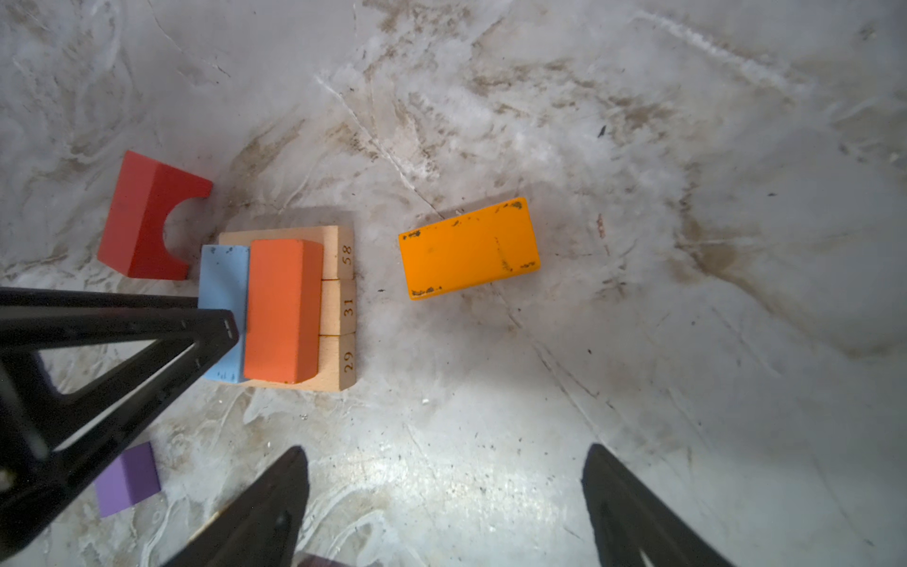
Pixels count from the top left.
Operator: Cutting the print down the middle and keeping only the left piece, would you still have most of the dark orange block near 285,262?
Robot: yes
Operator: Quick one: tapping the red arched block near 156,185 to move it nearer the yellow-orange block near 476,249. right or left side, as seen in the image?
Robot: left
Operator: If I stand where the camera is, which way do I move my hand to go from the yellow-orange block near 476,249 to the dark orange block near 285,262, left or right?
Robot: left
